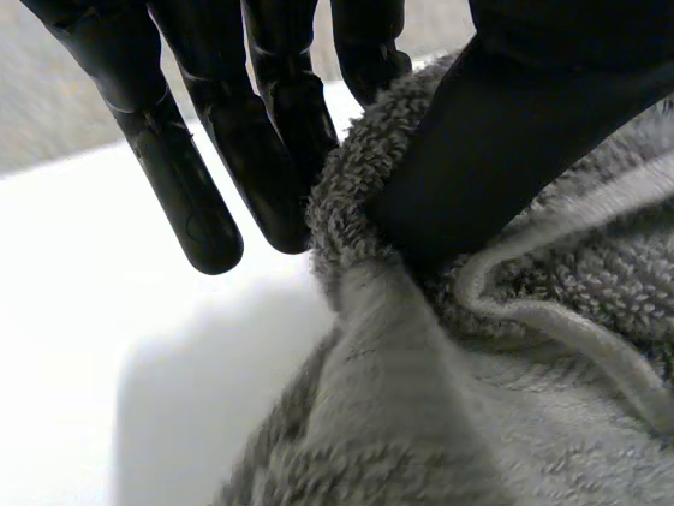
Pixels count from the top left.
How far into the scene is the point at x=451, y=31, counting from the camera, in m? About 0.62 metres from the camera.
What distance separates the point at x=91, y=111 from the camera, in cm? Around 51 centimetres.
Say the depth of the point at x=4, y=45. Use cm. About 46 centimetres from the camera.
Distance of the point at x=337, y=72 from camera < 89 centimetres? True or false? True.
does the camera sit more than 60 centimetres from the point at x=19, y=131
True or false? False.
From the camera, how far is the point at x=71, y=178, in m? The camera is 0.44 metres from the point at x=71, y=178.
